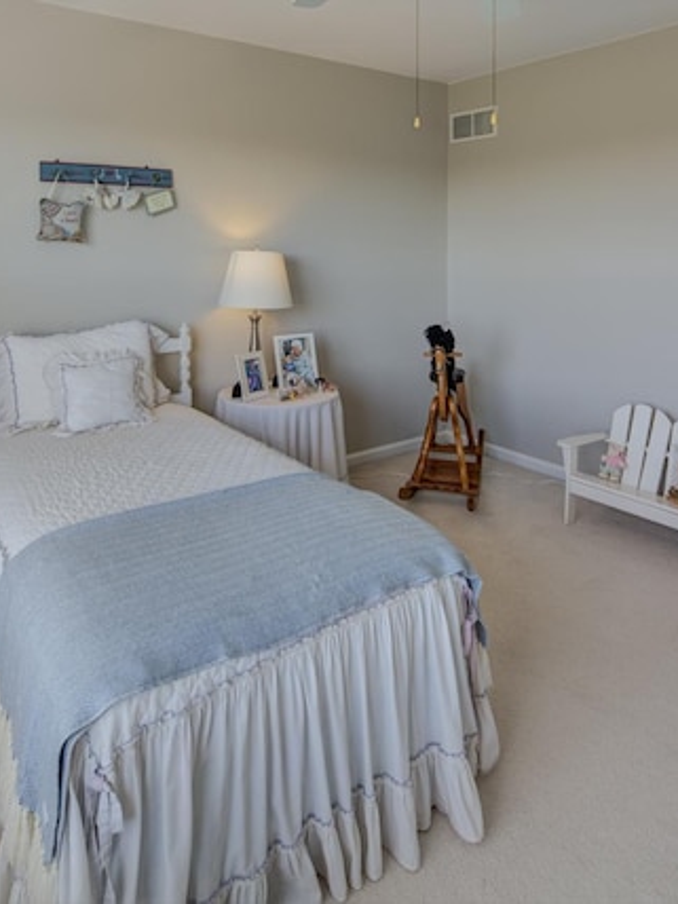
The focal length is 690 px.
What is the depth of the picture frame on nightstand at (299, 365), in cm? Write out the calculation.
Edges: (297, 332), (297, 389)
Real span ~ 32.0 cm
Apparent span = 389 - 332 = 57 px
Depth = focal length * real span / apparent span = 690 * 32.0 / 57 = 387.4 cm
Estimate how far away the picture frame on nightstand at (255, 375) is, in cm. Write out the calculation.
Edges: (253, 350), (253, 399)
Real span ~ 26.3 cm
Apparent span = 399 - 350 = 49 px
Depth = focal length * real span / apparent span = 690 * 26.3 / 49 = 370.3 cm
